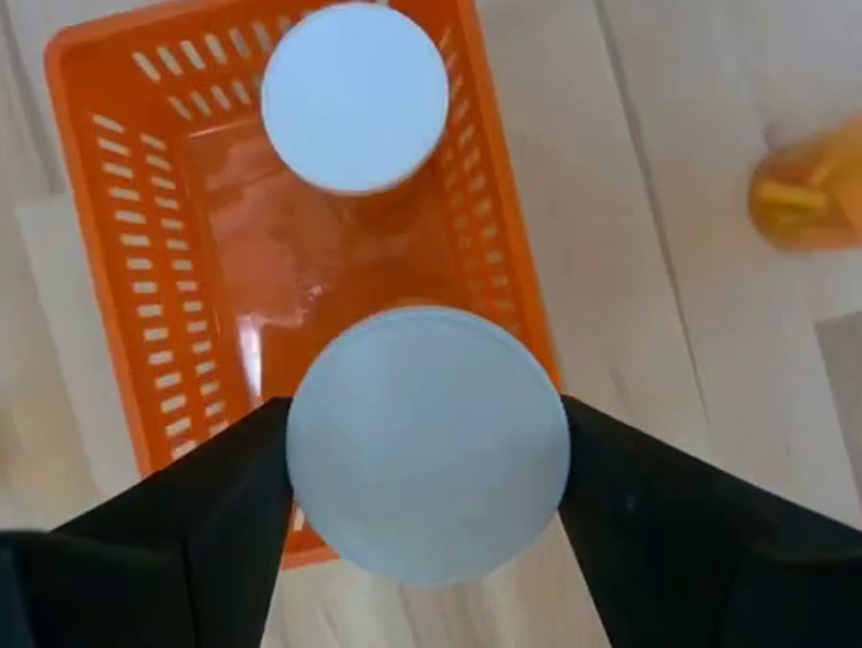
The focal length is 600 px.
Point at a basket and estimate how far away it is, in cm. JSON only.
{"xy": [178, 299], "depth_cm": 19.0}
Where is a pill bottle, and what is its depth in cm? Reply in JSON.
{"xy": [426, 443], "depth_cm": 9.3}
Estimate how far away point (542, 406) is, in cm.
9.2
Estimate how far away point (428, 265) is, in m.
0.210
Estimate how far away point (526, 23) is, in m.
0.206
